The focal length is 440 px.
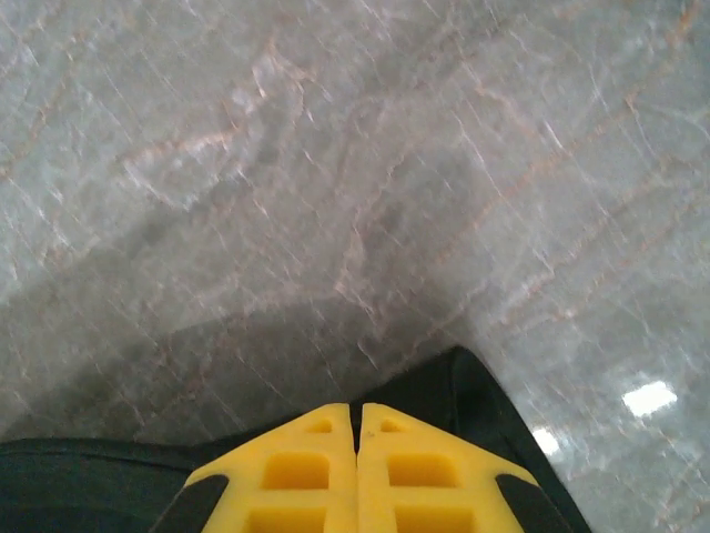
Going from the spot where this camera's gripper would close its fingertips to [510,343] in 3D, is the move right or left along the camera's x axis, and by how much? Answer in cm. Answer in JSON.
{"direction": "right", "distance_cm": 5.7}

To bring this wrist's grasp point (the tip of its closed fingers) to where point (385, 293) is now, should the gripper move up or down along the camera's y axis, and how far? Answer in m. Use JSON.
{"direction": "up", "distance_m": 0.023}

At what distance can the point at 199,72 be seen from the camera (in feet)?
0.536

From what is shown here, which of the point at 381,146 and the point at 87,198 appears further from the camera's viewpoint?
the point at 87,198

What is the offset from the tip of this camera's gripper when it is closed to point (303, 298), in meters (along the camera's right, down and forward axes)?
(-0.023, -0.021, 0.080)

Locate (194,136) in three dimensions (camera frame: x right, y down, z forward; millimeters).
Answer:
(-64, -49, 168)

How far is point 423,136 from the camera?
0.509 ft

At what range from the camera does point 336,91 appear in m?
0.157

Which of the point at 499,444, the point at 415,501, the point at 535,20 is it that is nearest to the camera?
the point at 415,501

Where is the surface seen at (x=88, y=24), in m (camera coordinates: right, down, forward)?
(-0.105, -0.092, 0.167)

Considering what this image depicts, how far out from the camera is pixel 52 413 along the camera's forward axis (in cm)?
20.4

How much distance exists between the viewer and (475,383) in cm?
16.4

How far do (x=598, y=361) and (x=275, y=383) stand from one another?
0.417 ft

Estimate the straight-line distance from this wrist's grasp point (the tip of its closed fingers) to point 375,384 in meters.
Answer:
0.084

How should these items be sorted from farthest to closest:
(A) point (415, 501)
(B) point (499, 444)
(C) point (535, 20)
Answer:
(B) point (499, 444) > (C) point (535, 20) > (A) point (415, 501)

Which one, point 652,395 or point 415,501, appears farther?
point 652,395

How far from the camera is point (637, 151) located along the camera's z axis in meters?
0.145

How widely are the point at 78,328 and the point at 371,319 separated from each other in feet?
0.436

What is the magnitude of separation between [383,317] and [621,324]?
87mm

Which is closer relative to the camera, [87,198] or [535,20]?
[535,20]

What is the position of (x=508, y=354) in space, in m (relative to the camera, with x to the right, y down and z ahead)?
(0.057, 0.035, 0.165)

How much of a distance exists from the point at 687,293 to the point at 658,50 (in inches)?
3.25

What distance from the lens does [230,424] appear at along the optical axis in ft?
0.624

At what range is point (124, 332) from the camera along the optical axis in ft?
0.623

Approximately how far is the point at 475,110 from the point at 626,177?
0.056 metres

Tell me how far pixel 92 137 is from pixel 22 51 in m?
0.043

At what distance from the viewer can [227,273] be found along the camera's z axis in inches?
6.96
